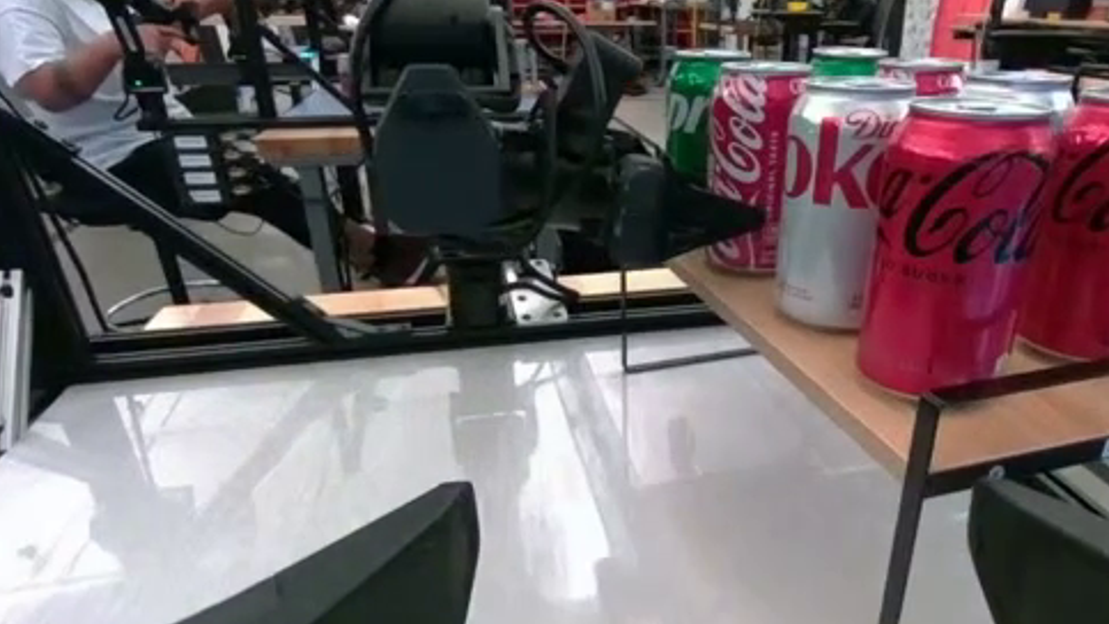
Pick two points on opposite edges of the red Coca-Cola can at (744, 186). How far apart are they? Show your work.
True size ~ 12.0 cm
Edges: (730, 269), (765, 63)
Apparent size = sqrt((765 - 730)**2 + (269 - 63)**2) = 209 px
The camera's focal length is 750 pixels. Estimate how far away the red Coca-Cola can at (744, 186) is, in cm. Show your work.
Depth = focal length * true size / apparent size = 750 * 12.0 / 209 = 43.1 cm
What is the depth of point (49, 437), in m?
0.593
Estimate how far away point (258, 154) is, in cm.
210.8
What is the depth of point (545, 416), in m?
0.623
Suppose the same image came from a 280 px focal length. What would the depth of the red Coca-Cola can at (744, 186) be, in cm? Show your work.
Depth = focal length * true size / apparent size = 280 * 12.0 / 209 = 16.1 cm
